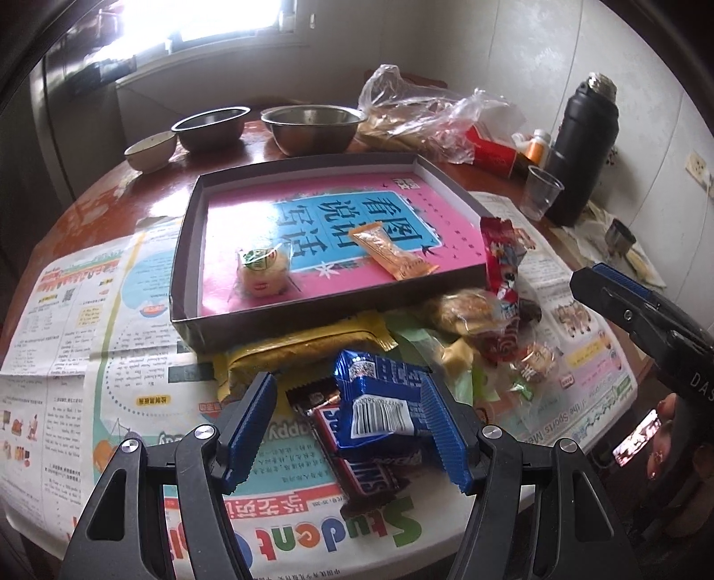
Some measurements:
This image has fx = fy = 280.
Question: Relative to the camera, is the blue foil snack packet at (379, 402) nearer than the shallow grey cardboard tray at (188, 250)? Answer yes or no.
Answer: Yes.

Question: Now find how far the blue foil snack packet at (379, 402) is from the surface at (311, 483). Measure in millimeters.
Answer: 66 mm.

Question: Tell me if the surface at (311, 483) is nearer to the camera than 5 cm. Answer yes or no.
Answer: No.

